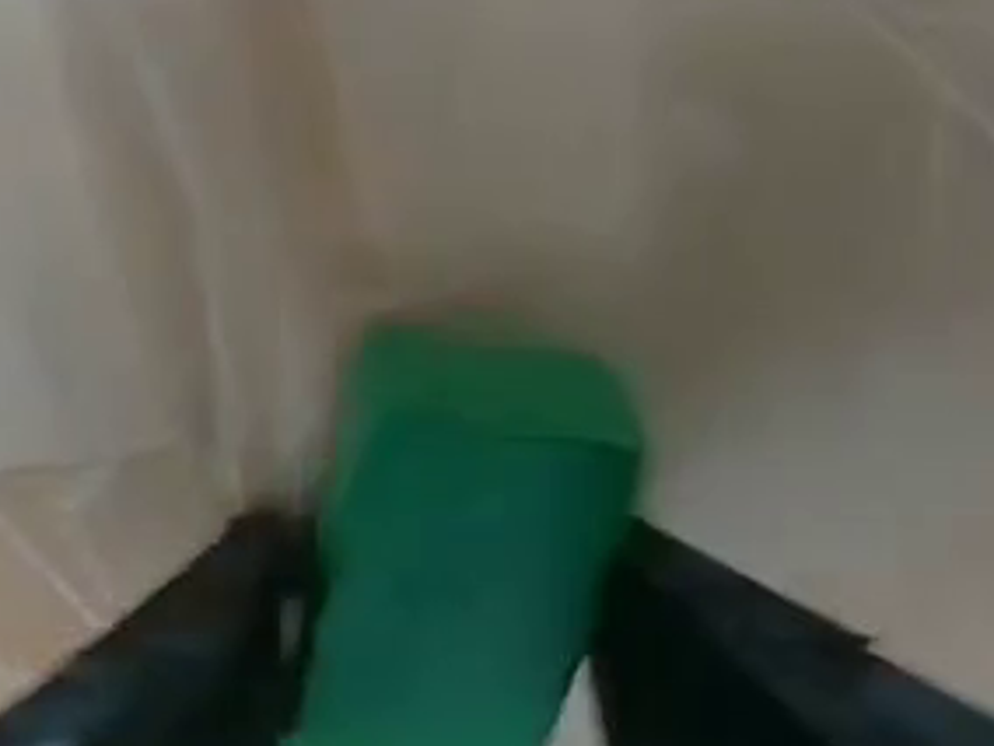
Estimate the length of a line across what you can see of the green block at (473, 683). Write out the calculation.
Real size ≈ 2.1 cm
Edge pixels: (316, 649), (562, 703)
Size in pixels = √((562 − 316)² + (703 − 649)²) = 252 px
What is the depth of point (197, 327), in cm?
9.2
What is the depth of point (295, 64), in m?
0.081
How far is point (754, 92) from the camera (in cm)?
8.2
